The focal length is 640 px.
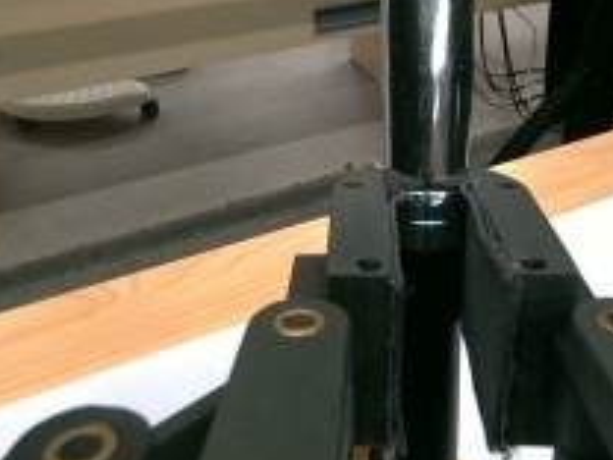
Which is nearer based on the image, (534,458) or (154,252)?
(534,458)

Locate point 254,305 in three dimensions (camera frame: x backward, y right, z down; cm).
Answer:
(-41.3, -3.2, 4.7)

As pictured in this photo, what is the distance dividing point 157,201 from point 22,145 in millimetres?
519

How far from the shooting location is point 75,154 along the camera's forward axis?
69.23 inches

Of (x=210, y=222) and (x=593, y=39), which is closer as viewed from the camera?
(x=593, y=39)

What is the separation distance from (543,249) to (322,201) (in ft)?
4.754

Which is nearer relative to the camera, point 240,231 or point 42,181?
point 240,231

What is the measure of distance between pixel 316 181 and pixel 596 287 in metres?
1.233

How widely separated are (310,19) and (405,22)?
142.7 cm

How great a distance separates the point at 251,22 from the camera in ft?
4.563

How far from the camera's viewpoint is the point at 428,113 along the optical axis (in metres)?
0.082

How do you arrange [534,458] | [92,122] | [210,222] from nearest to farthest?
1. [534,458]
2. [210,222]
3. [92,122]

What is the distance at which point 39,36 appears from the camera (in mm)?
1253

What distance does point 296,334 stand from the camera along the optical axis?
65 millimetres

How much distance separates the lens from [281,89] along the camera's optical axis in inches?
78.98

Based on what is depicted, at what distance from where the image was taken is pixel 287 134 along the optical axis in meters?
1.782

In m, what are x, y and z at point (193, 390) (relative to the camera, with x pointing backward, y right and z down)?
(-0.341, -0.057, 0.082)

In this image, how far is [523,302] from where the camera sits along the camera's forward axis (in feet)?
0.228

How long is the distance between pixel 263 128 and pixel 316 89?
277mm

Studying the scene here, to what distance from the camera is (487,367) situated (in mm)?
80

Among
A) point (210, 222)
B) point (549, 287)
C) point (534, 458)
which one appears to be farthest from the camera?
point (210, 222)

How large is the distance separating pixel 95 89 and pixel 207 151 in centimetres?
36.5

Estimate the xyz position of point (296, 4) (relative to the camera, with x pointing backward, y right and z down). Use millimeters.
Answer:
(-1402, -22, -503)
